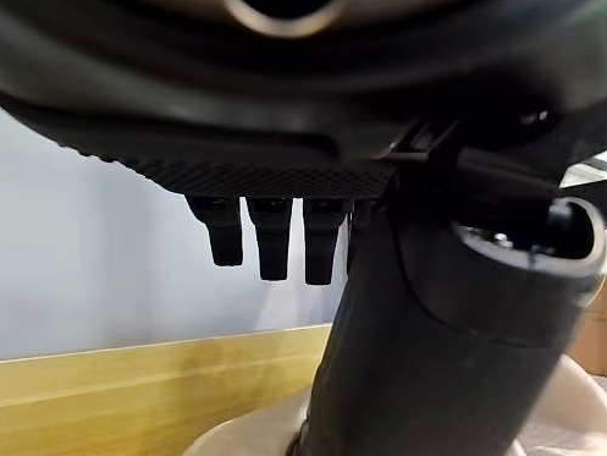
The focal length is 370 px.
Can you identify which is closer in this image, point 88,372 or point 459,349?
point 459,349

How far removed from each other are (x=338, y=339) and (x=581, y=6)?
6.3cm

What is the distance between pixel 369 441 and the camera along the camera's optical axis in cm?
7.1

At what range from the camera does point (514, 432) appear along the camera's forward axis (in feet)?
0.224

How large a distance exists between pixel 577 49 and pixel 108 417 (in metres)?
0.270

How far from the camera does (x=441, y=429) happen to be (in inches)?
2.58

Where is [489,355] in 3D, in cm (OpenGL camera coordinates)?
(3.0, -2.1, -5.8)

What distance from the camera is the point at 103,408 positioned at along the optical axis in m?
0.219

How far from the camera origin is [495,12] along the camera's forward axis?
1.79 inches

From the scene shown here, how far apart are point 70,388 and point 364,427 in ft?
0.703

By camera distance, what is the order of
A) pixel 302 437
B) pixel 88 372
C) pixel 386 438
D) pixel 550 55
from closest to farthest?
pixel 550 55 < pixel 386 438 < pixel 302 437 < pixel 88 372

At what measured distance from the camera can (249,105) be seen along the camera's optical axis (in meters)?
0.056

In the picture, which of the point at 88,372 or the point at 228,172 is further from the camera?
the point at 88,372

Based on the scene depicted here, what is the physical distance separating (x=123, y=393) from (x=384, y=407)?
217mm

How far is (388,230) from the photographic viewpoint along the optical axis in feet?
0.204

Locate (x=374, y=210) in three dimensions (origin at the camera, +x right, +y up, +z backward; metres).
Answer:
(0.013, 0.003, -0.070)

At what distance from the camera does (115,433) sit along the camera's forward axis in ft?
0.721

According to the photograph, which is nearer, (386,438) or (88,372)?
(386,438)

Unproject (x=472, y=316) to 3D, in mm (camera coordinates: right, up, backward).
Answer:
(26, -14, -56)

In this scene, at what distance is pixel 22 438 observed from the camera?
0.196 metres

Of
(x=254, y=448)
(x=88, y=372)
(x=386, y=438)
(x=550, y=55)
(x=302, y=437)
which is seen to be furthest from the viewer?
(x=88, y=372)

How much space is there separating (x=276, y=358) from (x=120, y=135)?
0.255m
